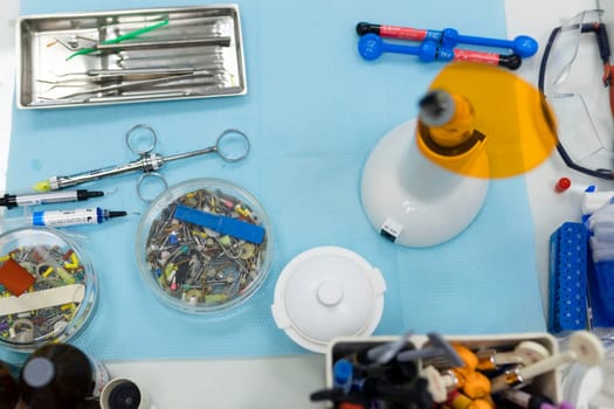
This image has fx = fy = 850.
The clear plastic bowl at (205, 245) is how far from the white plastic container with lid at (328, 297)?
Roughly 11.9 cm.
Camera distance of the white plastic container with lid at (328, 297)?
Roughly 59.2 cm.
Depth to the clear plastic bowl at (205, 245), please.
Roughly 65.8 cm.
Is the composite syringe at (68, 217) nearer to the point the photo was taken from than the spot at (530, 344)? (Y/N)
N.
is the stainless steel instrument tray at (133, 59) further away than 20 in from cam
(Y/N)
Y.
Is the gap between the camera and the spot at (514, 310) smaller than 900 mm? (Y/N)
Y.
